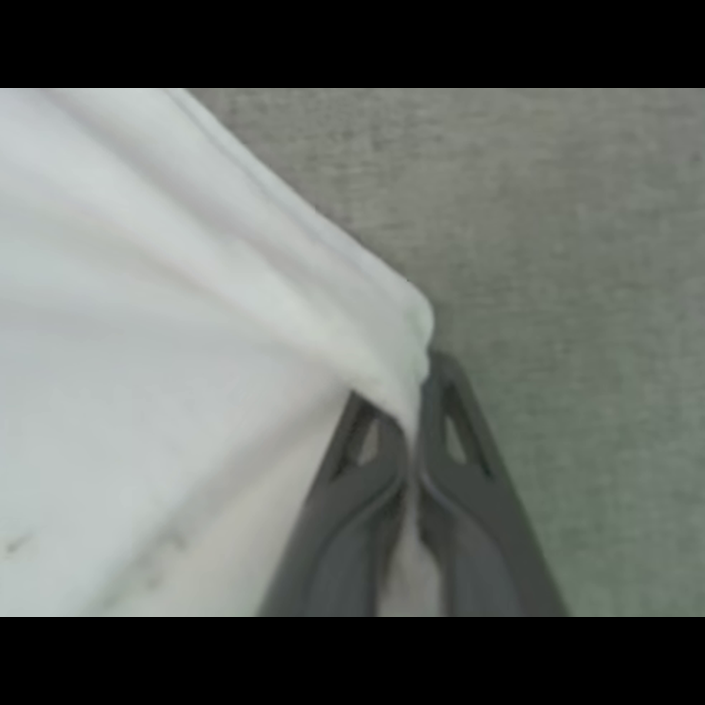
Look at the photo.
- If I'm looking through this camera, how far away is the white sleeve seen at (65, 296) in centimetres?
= 11.0
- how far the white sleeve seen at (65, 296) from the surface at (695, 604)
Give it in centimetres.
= 10.9
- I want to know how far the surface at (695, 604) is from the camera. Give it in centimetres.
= 10.8
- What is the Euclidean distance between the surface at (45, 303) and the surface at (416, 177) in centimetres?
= 6.0
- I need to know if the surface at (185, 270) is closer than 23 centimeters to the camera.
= yes
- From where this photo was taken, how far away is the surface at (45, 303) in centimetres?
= 11.1
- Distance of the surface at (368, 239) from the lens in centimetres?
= 10.8
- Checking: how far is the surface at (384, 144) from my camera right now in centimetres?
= 10.9
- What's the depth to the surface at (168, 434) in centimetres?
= 10.8
